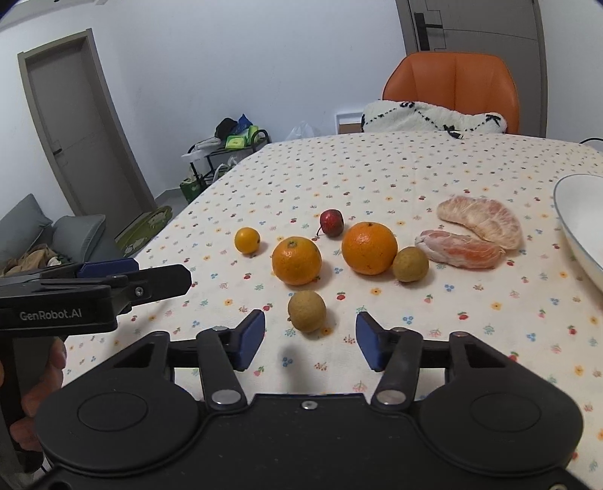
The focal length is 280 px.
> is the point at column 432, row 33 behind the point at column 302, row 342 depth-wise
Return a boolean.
True
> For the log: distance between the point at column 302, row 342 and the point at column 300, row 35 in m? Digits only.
1.82
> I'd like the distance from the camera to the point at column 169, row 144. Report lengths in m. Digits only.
2.23
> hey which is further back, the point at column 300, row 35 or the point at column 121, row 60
point at column 121, row 60
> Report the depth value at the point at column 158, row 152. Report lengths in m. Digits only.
2.32
